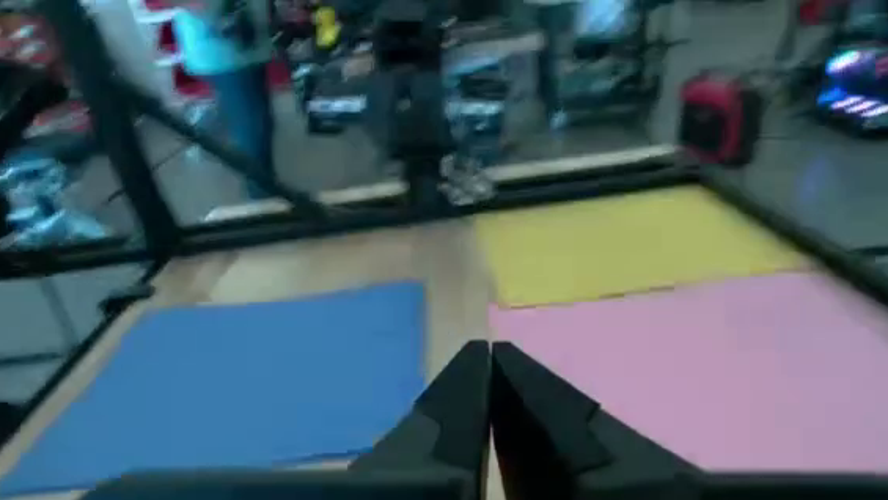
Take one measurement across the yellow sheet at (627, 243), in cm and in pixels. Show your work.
True size ≈ 28.6 cm
Edges: (490, 264), (756, 225)
Size in the image = √((756 - 490)² + (264 - 225)²) = 269 px
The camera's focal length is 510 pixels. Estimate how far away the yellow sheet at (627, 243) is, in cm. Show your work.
Distance from the camera = focal length × true size / size in the image = 510 × 28.6 / 269 = 54.2 cm
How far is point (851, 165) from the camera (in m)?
1.97
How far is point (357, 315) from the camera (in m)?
0.50
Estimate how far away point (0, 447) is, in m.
0.40
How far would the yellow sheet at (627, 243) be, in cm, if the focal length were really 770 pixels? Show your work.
Distance from the camera = focal length × true size / size in the image = 770 × 28.6 / 269 = 81.9 cm
